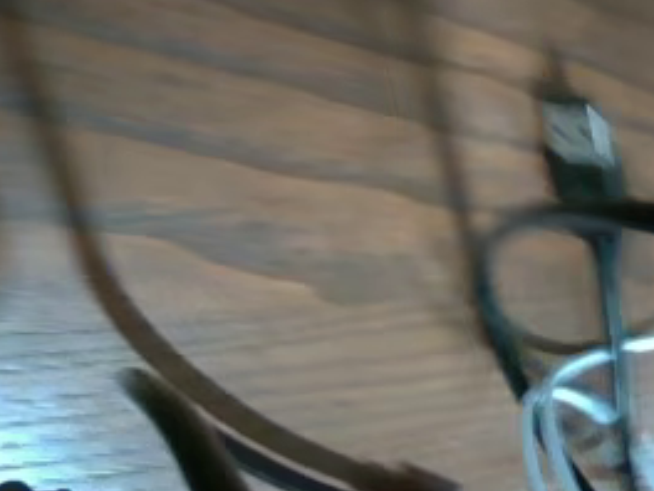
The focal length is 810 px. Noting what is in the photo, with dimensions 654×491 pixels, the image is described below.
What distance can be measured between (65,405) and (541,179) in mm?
107

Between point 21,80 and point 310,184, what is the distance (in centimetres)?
5.1

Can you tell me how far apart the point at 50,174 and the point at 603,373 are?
0.476 feet

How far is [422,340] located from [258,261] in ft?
0.143

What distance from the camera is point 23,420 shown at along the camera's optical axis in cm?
13.1

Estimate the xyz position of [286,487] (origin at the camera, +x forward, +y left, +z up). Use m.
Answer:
(0.160, 0.008, -0.048)

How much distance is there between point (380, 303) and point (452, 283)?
18mm

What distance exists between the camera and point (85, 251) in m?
0.129

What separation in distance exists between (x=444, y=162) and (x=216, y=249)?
0.050 m

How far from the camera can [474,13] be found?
0.512 feet

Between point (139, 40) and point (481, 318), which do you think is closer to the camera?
point (139, 40)

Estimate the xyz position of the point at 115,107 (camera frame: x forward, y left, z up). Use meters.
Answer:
(0.126, 0.032, 0.021)

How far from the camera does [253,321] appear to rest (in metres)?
0.148

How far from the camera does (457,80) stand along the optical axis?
0.518 ft

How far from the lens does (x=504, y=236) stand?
0.572 feet

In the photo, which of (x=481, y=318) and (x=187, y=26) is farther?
(x=481, y=318)

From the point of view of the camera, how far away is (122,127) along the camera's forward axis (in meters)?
0.127

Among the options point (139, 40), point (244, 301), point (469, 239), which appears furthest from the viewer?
point (469, 239)

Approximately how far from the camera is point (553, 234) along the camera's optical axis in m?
0.182

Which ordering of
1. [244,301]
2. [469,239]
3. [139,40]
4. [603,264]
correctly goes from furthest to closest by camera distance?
[603,264] > [469,239] > [244,301] > [139,40]

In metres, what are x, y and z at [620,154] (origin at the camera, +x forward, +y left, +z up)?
(0.187, -0.070, 0.022)

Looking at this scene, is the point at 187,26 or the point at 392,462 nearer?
the point at 187,26

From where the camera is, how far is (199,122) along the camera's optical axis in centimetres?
13.3
